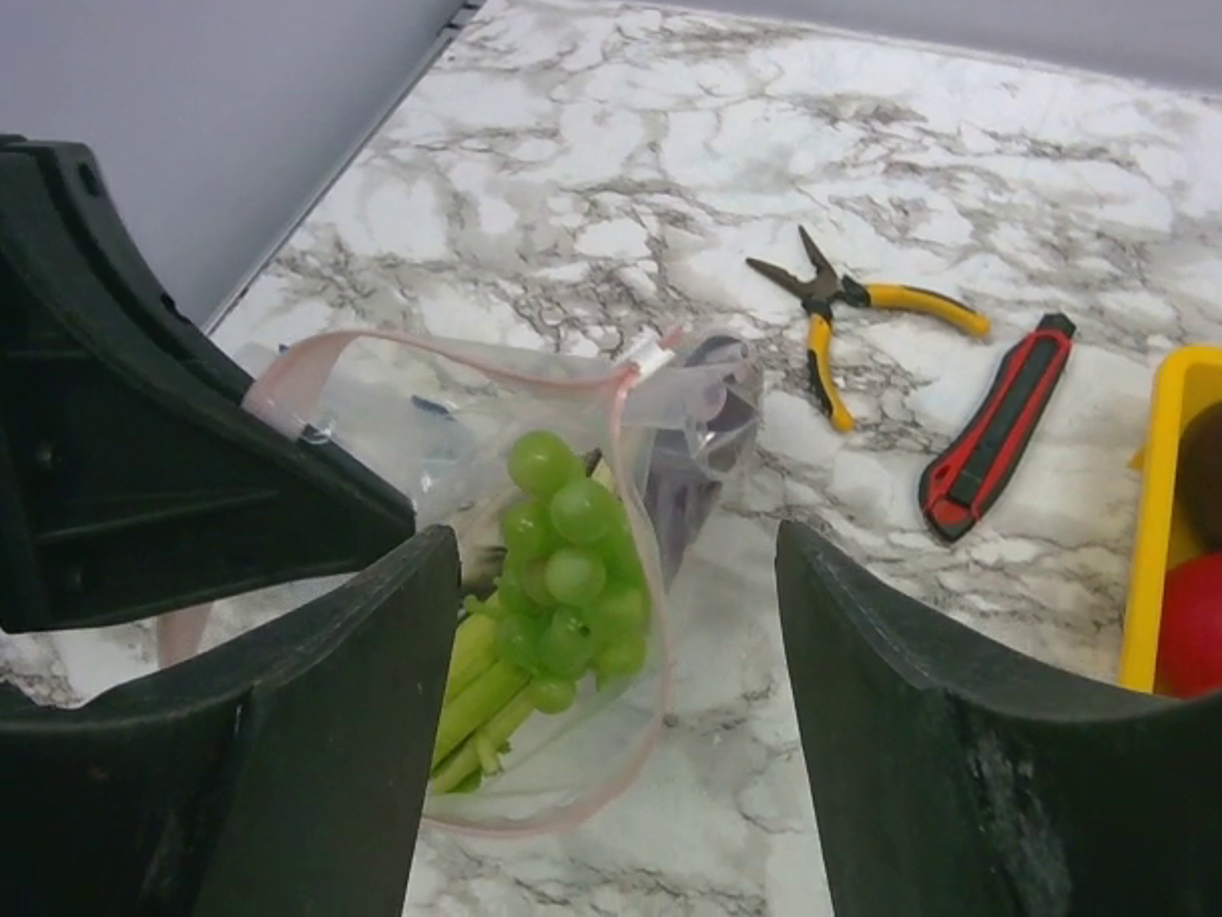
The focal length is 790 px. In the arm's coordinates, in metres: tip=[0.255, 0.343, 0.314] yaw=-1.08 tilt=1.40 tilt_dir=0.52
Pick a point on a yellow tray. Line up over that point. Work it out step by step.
Yellow tray: pixel (1196, 376)
Spot straight below the gripper: (751, 764)
Gap right in the picture ≈ 0.242 m
Gap up in the picture ≈ 0.163 m
Picture right, in the arm's axes = (cos(yaw), sin(yaw)) = (cos(-1.08), sin(-1.08)) = (0.471, -0.882)
Picture up, in the arm's axes = (-sin(yaw), cos(yaw)) = (0.882, 0.471)
Move = gap right × picture right + gap up × picture up = 0.242 × (0.471, -0.882) + 0.163 × (0.882, 0.471) = (0.258, -0.137) m
Goal = tip + move = (0.255, 0.343) + (0.258, -0.137) = (0.513, 0.206) m
Distance to move = √(0.258² + (-0.137)²) = 0.292 m
Lined up before the move (within 0.02 m)? 0.292 ≥ 0.02, so no
